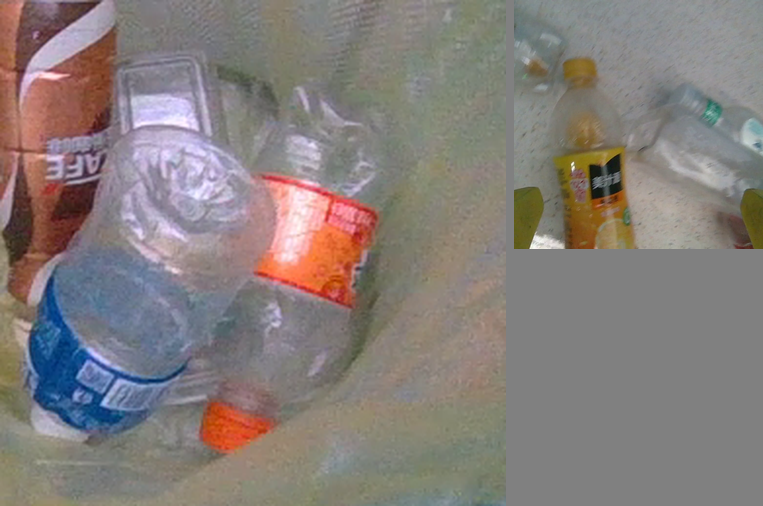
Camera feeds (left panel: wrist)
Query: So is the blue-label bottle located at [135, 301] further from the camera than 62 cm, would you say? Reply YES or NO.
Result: NO
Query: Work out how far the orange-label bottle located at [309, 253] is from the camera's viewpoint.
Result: Approx. 31.8 cm
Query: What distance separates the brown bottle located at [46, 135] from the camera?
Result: Approx. 30.7 cm
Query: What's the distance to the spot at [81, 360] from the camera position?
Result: Approx. 29.3 cm
